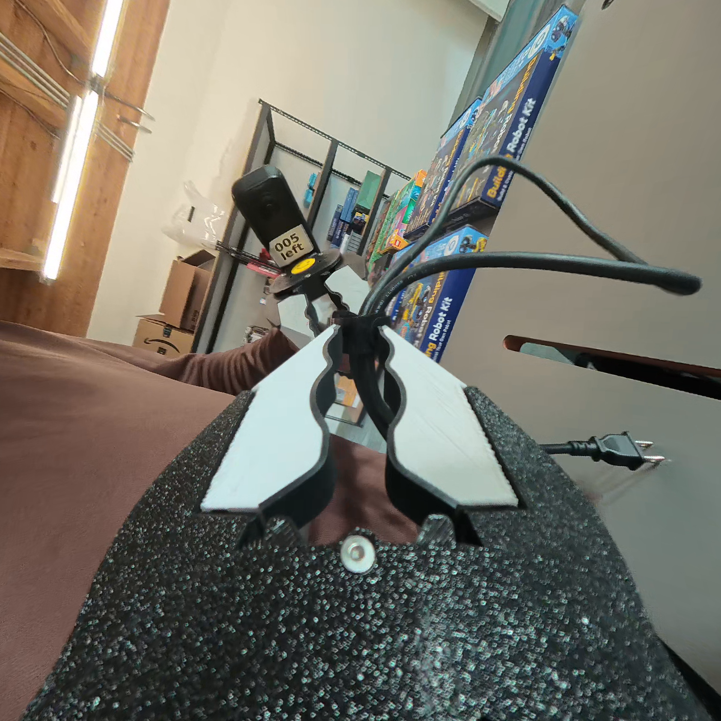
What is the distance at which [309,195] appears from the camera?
295.0cm

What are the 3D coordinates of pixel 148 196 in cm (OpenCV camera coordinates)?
(-203.8, -157.5, 291.4)

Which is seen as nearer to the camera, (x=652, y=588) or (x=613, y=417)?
(x=652, y=588)

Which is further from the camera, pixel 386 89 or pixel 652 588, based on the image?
pixel 386 89

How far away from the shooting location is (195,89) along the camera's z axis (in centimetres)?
281.6

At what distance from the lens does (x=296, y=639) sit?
0.139 feet

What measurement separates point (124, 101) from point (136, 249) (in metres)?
1.217

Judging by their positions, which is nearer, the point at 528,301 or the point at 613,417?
the point at 613,417

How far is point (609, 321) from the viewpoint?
288 millimetres

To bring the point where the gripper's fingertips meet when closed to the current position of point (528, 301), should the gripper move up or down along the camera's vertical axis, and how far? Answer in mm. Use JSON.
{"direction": "up", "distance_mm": 64}

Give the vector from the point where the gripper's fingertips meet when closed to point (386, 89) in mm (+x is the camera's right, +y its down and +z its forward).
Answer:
(270, -2790, 2974)

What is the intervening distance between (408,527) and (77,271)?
390.9 cm

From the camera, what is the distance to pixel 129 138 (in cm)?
279.2

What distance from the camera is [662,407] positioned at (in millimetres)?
229

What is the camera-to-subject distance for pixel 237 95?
2.886 metres

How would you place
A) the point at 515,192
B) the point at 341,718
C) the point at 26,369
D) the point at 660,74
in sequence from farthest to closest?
1. the point at 515,192
2. the point at 660,74
3. the point at 26,369
4. the point at 341,718

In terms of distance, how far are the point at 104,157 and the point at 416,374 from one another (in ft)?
12.814

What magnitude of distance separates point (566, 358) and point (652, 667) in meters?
0.338

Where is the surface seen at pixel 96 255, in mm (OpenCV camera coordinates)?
(-2530, -1009, 2897)

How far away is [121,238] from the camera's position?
294.1cm

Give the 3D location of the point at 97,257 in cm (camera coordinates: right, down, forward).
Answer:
(-252.4, -98.9, 290.3)

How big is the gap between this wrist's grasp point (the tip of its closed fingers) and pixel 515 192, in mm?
519

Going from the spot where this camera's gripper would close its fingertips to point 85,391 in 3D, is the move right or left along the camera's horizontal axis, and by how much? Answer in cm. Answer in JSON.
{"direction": "left", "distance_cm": 21.7}

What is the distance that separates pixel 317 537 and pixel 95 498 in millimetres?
141

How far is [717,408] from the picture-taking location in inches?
7.90

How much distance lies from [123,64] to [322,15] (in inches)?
73.22

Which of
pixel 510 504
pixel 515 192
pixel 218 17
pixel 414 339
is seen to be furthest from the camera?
pixel 218 17
